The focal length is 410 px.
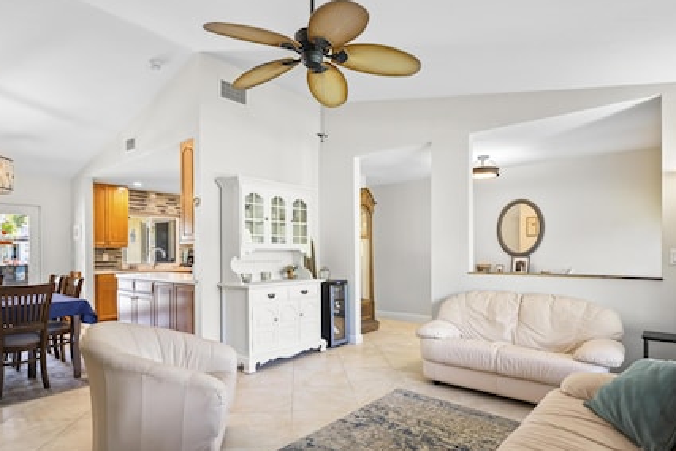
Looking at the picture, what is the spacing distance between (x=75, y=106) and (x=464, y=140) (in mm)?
4393

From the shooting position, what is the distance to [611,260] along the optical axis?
529 cm

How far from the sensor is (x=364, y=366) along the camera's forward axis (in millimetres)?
4047

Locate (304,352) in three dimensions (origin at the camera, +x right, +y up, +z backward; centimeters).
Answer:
(-39, -147, -456)

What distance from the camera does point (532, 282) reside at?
3.83 metres

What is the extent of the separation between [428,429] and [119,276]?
14.6 ft

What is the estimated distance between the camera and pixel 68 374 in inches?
150

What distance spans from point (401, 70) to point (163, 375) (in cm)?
212

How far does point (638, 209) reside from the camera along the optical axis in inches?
203

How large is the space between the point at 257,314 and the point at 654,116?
4.21 meters

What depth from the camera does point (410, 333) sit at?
5645 millimetres

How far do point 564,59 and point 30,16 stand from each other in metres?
4.31

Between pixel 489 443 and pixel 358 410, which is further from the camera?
pixel 358 410

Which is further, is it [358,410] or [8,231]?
[8,231]

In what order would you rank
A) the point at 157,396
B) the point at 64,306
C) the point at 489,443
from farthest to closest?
the point at 64,306, the point at 489,443, the point at 157,396

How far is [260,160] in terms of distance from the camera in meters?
4.61

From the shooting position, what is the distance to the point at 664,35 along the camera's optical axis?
277 centimetres

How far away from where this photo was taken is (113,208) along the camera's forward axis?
647 centimetres

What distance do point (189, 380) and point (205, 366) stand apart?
55 cm

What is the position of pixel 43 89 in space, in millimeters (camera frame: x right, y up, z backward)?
(-3108, 1418, -4327)

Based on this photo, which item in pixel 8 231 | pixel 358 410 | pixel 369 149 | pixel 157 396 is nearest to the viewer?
pixel 157 396

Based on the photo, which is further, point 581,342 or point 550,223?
point 550,223

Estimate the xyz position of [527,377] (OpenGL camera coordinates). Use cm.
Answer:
(142, -115, -299)
